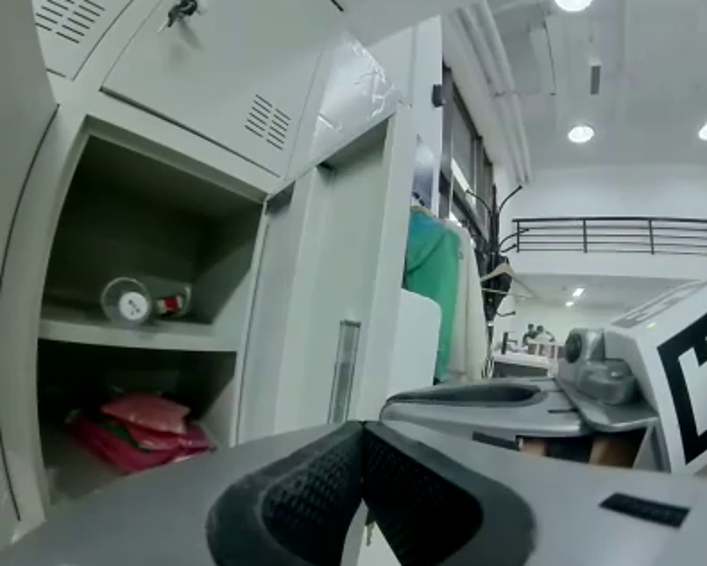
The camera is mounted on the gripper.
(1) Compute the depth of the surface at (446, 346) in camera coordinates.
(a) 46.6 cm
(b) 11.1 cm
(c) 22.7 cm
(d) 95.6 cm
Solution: d
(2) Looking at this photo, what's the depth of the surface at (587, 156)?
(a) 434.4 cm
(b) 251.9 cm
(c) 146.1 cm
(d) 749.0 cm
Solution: a
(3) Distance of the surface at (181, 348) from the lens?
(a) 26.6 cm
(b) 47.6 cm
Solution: a
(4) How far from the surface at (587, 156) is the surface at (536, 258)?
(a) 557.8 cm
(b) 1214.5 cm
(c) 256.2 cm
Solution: c
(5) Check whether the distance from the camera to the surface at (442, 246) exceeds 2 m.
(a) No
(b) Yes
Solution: a
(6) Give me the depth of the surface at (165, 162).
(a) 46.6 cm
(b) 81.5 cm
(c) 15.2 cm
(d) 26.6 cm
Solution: d
